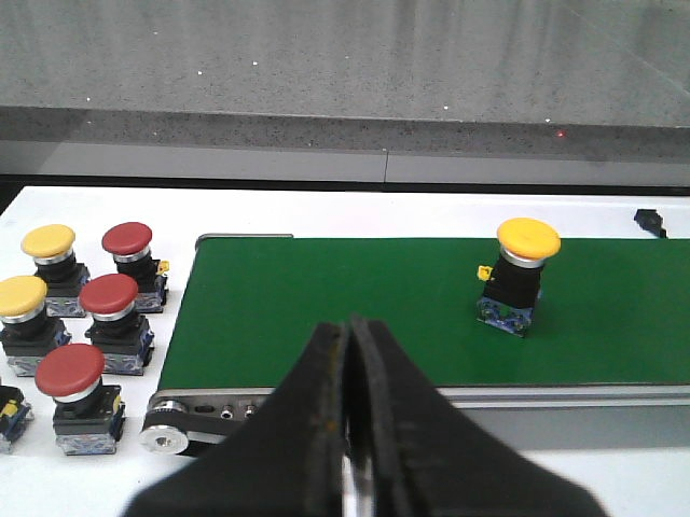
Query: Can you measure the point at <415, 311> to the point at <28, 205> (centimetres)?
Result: 44.8 centimetres
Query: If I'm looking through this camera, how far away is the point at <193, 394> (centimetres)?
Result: 31.1 centimetres
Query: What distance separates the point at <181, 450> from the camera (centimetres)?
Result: 30.7 centimetres
